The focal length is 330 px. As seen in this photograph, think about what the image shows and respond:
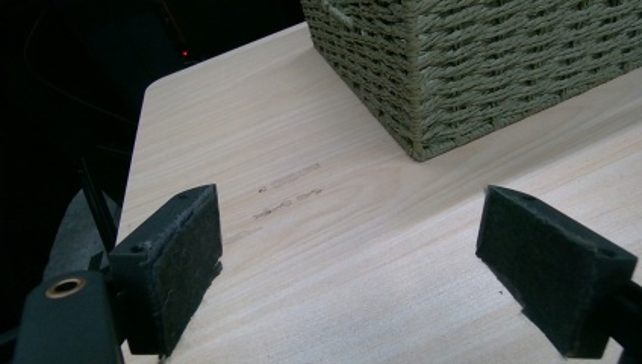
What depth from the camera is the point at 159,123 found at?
37.8cm

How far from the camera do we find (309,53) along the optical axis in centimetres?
40.1

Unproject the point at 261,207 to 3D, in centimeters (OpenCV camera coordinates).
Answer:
(-4.4, 1.8, 24.4)

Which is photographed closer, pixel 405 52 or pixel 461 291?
pixel 461 291

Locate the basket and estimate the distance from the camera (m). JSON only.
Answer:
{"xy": [486, 69], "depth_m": 0.202}

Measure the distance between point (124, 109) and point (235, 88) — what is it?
3.090 ft

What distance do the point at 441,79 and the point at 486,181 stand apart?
7.0 cm

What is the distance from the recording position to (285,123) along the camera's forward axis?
1.019ft

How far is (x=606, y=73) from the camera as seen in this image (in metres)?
0.23

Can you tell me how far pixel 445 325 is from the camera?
0.16 metres

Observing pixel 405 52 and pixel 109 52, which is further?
pixel 109 52

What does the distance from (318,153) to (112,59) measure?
1.07 metres

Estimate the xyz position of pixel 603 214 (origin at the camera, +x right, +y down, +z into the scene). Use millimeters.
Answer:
(151, 17, 174)

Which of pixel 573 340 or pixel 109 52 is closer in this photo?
pixel 573 340

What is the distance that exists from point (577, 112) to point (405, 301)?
0.18 m

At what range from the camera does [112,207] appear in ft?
3.21

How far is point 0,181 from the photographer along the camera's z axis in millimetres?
738

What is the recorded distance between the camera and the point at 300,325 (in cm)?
17.5
